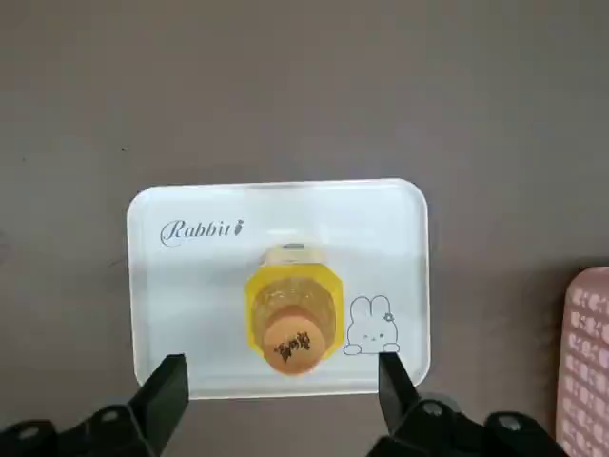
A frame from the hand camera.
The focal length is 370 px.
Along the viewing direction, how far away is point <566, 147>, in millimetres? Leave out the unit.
380
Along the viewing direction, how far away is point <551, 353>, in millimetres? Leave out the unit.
387
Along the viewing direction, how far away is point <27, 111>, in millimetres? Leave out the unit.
376
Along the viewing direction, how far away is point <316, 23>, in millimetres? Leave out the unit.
374
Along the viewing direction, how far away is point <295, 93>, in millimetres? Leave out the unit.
376
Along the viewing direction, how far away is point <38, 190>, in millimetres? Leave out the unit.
379
